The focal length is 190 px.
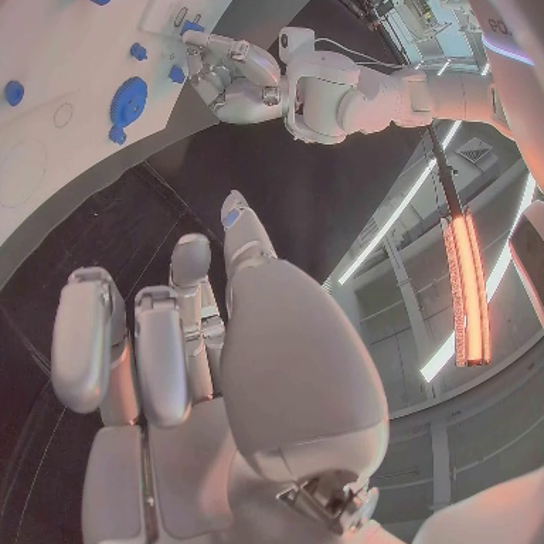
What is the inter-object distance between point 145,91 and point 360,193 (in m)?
1.372

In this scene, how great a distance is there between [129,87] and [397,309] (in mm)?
3211

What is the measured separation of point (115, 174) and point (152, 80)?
0.162 metres

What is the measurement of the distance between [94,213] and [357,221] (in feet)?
5.050

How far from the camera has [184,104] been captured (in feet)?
1.113

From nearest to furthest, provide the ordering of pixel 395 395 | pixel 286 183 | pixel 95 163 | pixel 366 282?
pixel 95 163 < pixel 286 183 < pixel 395 395 < pixel 366 282

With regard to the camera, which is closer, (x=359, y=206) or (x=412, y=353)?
(x=359, y=206)

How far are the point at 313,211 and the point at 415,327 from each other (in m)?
1.741

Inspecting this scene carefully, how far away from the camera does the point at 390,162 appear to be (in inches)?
48.14

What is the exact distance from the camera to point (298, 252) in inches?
52.21

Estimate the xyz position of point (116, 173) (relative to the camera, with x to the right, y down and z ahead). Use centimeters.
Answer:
(-28.4, -15.4, 26.4)

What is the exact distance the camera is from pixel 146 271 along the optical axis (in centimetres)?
67.5

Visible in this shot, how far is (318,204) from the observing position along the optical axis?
3.999ft

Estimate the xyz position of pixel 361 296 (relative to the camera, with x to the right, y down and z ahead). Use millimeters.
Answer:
(1548, 326, 3102)

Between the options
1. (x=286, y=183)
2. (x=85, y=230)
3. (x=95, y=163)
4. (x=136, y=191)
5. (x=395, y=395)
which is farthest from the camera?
(x=395, y=395)

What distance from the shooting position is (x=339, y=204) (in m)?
1.256

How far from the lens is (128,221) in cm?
62.6

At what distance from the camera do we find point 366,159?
1.176 meters

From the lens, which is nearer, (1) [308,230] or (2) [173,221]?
(2) [173,221]

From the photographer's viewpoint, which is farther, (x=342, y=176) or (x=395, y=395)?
(x=395, y=395)

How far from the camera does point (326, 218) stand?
1.275 meters

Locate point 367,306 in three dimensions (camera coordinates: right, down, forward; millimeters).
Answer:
(1578, 439, 2937)

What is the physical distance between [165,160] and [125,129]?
0.698 meters
